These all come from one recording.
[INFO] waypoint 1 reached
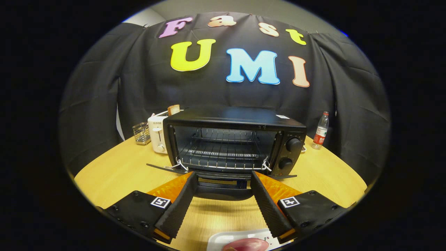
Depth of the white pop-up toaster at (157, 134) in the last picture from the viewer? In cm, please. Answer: 30.6 centimeters
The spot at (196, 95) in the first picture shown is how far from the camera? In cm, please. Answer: 63.3 centimeters
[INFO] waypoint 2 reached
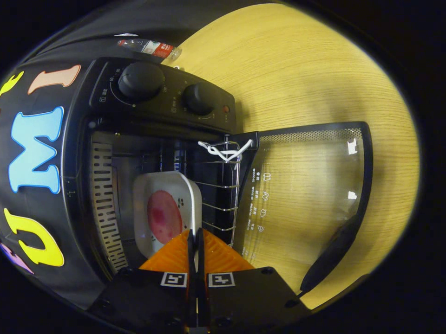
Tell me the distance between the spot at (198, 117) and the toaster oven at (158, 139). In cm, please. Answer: 4.5 centimeters
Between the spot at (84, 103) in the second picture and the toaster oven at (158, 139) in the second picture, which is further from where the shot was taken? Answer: the toaster oven at (158, 139) in the second picture
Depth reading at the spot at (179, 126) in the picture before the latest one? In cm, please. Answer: 21.5 centimeters
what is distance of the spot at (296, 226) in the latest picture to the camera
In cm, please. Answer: 13.4 centimeters
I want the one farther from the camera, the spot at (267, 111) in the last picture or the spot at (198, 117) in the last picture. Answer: the spot at (267, 111) in the last picture
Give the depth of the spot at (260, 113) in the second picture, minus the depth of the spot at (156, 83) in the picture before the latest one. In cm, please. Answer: -41.2 centimeters
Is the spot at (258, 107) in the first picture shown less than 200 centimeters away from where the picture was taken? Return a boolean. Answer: true
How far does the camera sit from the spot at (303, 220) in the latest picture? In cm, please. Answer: 13.1 centimeters
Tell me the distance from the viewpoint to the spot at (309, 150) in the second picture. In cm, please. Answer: 14.1 centimeters
